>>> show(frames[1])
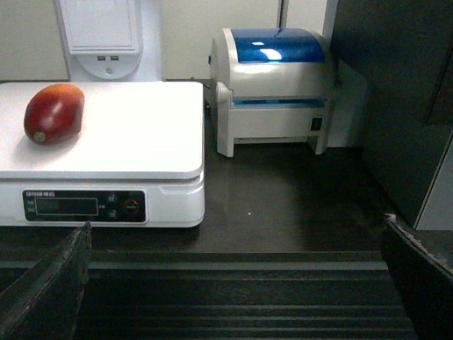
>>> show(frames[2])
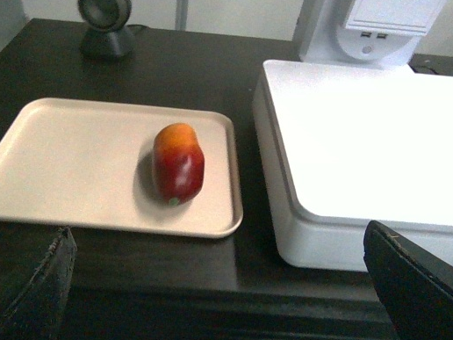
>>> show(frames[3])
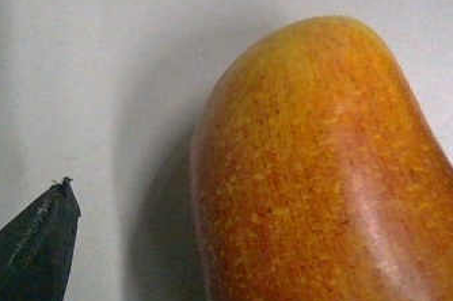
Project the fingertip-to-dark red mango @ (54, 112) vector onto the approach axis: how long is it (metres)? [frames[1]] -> 0.276
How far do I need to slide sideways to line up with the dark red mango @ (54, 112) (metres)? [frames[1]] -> 0.171 to the left
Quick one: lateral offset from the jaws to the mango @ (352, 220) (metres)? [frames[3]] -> 0.008 to the right
